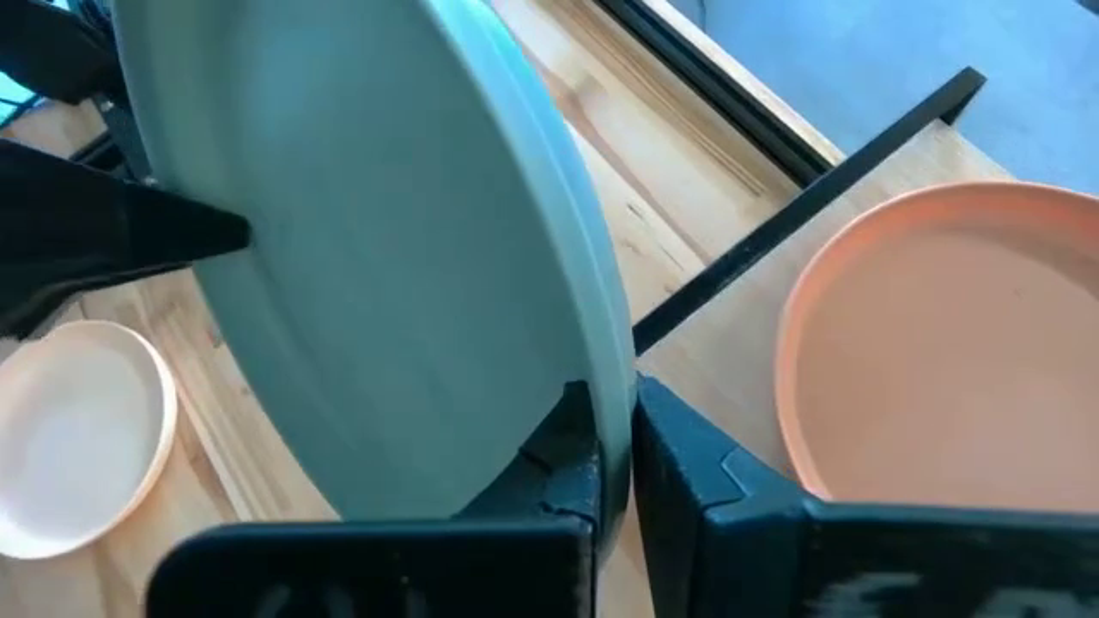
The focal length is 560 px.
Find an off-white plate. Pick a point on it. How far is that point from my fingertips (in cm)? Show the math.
Where the fingertips would meet: pixel (614, 404), depth ≈ 10.9 cm
Off-white plate: pixel (86, 380), depth ≈ 47.5 cm
Ahead = object depth − fingertip depth = 47.5 − 10.9 = 36.6 cm
Right of the fingertips ≈ -42.0 cm
Down from the fingertips ≈ 4.2 cm
Total distance = √(ahead² + right² + down²) = √(36.6² + (-42.0)² + 4.2²) = 55.9 cm
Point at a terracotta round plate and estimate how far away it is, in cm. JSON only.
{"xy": [936, 393], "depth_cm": 24.2}
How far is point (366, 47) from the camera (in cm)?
12.1
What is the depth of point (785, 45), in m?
1.458
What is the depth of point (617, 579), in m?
0.374
